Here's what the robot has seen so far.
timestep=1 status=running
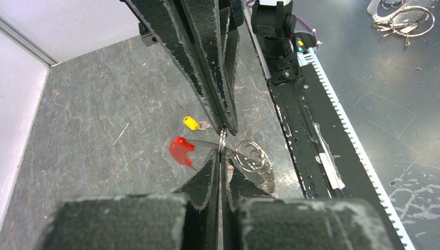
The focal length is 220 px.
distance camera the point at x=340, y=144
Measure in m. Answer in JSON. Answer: {"estimate_m": 0.430}
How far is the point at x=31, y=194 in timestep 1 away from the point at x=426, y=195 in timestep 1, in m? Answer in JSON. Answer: {"estimate_m": 0.836}
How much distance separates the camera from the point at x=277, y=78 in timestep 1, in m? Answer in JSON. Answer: {"estimate_m": 0.530}
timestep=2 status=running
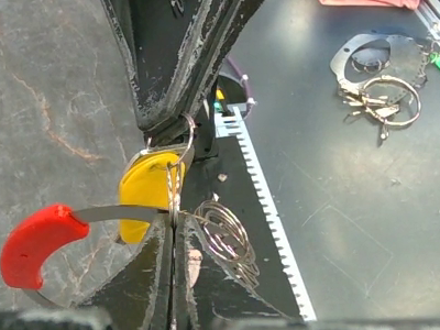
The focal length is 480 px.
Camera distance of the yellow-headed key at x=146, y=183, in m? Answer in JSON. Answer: {"estimate_m": 0.149}
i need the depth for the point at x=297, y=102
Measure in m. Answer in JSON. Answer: {"estimate_m": 0.665}
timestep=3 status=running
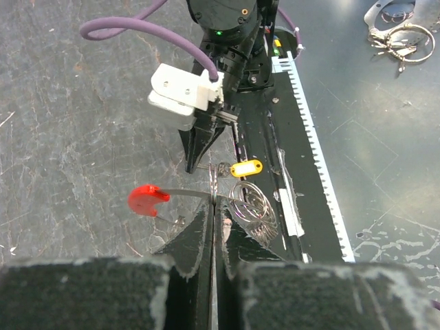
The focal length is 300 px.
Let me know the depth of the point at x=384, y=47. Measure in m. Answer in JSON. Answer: {"estimate_m": 0.550}
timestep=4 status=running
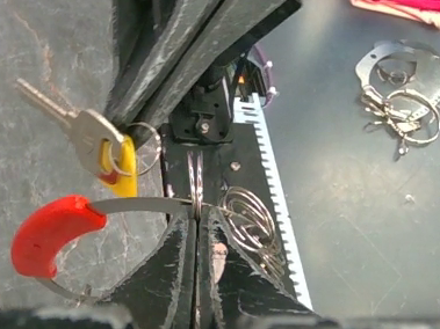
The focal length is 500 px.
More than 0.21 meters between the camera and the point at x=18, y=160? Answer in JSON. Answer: {"estimate": true}
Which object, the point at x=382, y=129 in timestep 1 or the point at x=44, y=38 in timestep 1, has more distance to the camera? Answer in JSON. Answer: {"estimate": "point at x=44, y=38 in timestep 1"}
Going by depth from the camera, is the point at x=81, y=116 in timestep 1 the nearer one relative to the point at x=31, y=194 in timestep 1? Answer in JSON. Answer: {"estimate": false}
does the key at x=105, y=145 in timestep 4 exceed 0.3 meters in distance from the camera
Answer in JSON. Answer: {"estimate": false}
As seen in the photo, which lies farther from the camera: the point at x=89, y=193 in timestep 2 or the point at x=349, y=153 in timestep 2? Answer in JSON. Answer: {"estimate": "point at x=349, y=153 in timestep 2"}
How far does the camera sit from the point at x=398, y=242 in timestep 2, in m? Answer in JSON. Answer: {"estimate_m": 0.557}
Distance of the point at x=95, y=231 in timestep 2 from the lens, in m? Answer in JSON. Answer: {"estimate_m": 0.496}
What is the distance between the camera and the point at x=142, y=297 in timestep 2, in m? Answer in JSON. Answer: {"estimate_m": 0.084}
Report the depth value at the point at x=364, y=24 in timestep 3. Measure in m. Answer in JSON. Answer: {"estimate_m": 0.583}
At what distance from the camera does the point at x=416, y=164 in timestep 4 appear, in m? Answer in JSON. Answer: {"estimate_m": 0.642}
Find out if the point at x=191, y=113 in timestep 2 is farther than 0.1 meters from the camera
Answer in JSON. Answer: {"estimate": true}
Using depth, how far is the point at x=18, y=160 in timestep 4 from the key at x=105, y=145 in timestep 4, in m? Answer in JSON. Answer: {"estimate_m": 0.342}
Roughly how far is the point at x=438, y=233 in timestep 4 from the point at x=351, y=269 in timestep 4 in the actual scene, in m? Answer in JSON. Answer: {"estimate_m": 0.139}
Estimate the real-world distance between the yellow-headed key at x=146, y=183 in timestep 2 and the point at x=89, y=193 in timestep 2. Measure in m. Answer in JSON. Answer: {"estimate_m": 0.395}
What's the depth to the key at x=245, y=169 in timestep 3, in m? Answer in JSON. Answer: {"estimate_m": 0.449}
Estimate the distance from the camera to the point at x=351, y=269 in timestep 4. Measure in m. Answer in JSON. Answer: {"estimate_m": 0.518}
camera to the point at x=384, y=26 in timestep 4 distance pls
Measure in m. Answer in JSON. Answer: {"estimate_m": 0.800}
